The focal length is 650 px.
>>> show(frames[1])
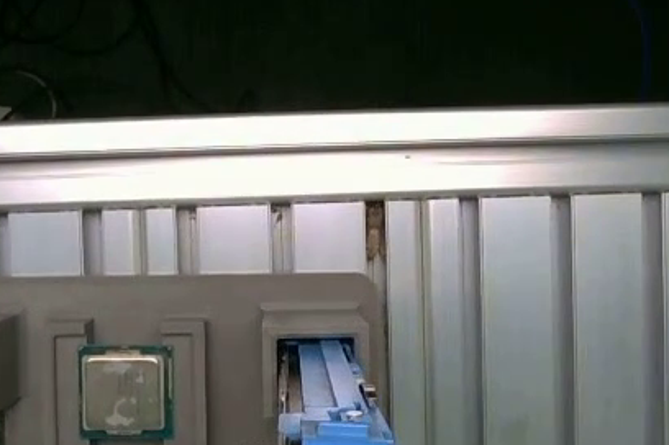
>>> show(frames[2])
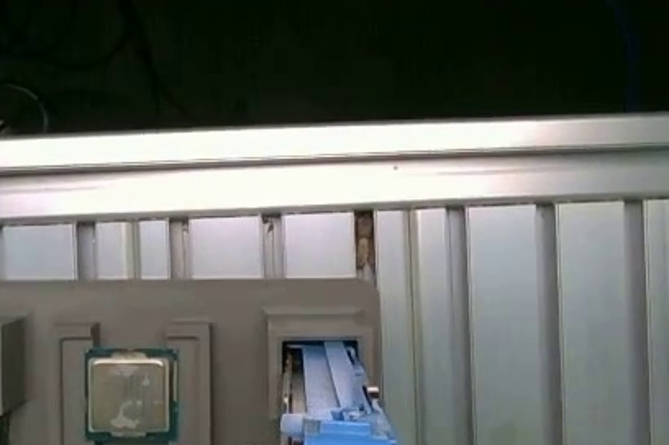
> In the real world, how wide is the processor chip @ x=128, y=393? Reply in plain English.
For the processor chip @ x=128, y=393, the width is 3.6 centimetres.
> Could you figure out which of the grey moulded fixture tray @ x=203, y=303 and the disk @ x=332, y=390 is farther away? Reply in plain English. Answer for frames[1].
For the grey moulded fixture tray @ x=203, y=303 versus the disk @ x=332, y=390, the deeper object is the grey moulded fixture tray.
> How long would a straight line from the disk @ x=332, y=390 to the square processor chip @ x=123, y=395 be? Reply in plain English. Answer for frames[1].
A straight line from the disk @ x=332, y=390 to the square processor chip @ x=123, y=395 would be 11.2 centimetres long.
